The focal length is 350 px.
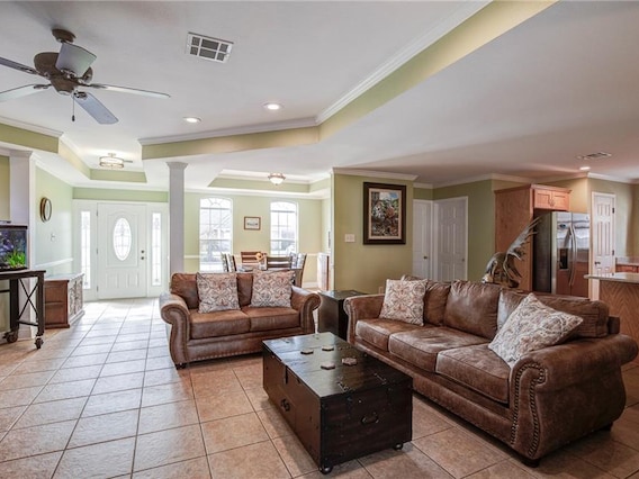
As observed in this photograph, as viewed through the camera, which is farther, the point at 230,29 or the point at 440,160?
the point at 440,160

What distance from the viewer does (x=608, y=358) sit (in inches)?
85.7

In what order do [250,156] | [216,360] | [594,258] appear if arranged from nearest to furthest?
[216,360]
[250,156]
[594,258]

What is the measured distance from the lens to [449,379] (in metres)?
2.52

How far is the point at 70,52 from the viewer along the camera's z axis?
6.81ft

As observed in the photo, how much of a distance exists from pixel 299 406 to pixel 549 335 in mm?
1657

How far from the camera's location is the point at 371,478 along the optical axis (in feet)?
6.43

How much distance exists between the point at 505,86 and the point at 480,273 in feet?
15.0

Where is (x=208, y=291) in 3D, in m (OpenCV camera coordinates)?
(-1.29, 0.61, 4.07)

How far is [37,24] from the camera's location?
2213 millimetres

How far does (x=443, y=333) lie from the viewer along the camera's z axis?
3.13m

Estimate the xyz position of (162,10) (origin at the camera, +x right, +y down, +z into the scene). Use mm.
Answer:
(-923, -1346, 2059)

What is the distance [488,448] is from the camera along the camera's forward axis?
222cm

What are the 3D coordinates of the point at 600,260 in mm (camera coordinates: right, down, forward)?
(5048, 375, 6244)

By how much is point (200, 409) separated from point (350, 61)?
2.92 meters

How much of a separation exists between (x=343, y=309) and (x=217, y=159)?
2.74 metres

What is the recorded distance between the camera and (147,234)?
303 inches

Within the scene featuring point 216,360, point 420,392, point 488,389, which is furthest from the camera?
point 216,360

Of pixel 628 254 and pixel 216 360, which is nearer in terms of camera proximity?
pixel 216 360

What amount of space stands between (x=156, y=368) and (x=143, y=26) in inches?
120

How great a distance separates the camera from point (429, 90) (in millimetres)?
2573

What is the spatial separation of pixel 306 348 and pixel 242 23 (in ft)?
7.65

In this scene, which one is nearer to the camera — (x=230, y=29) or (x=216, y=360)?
(x=230, y=29)
